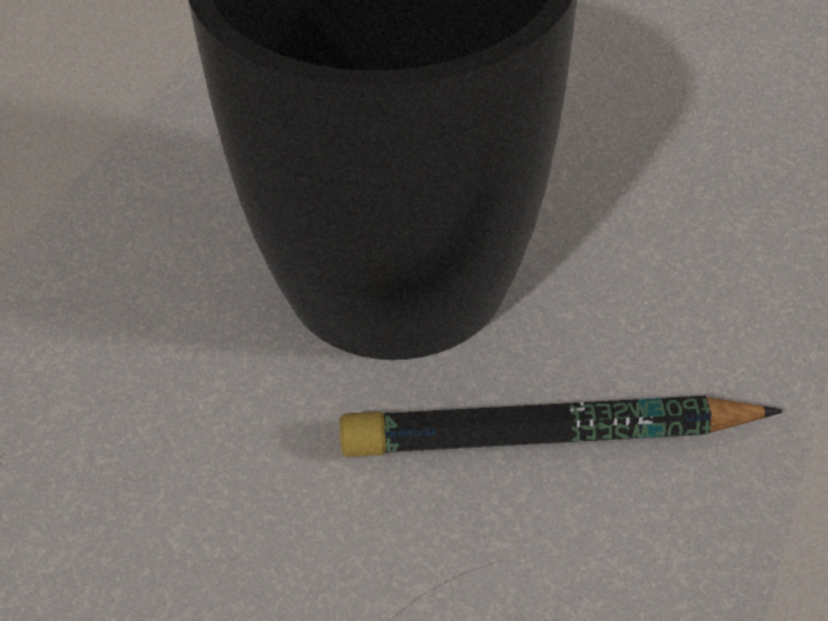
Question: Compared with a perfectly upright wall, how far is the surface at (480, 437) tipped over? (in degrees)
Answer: 30

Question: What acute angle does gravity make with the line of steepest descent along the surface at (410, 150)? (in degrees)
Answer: 1

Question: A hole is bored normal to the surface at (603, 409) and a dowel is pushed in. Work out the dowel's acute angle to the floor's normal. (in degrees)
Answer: 0

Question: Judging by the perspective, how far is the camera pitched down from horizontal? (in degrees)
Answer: 50

